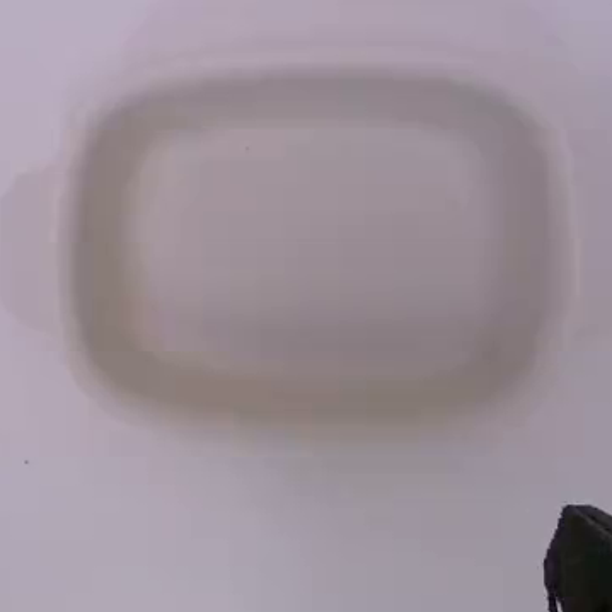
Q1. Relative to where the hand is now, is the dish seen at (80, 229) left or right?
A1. Left

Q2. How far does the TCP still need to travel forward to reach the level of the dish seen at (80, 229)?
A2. Around 183 millimeters

